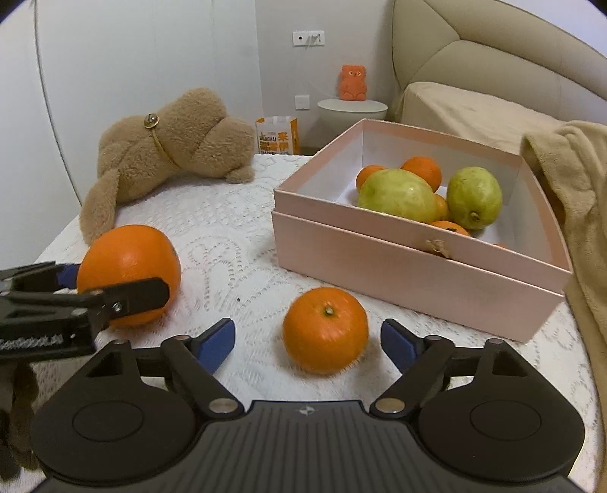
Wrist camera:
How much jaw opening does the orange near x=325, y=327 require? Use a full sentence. The orange near x=325, y=327 has a width of 4.6 centimetres.
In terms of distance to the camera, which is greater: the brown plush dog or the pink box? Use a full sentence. Of the brown plush dog and the pink box, the one with the larger depth is the brown plush dog.
